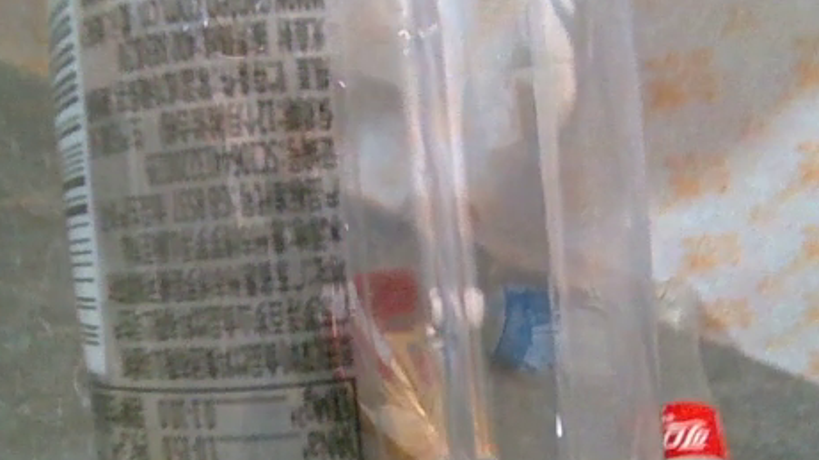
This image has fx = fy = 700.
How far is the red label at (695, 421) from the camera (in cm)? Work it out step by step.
Physical size ≈ 4.3 cm
Endpoints: (695, 402), (695, 455)
Apparent size = 455 - 402 = 53 px
Depth = focal length · physical size / apparent size = 700 · 4.3 / 53 = 56.8 cm
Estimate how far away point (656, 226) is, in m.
0.60
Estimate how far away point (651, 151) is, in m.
0.54
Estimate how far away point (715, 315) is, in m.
0.68
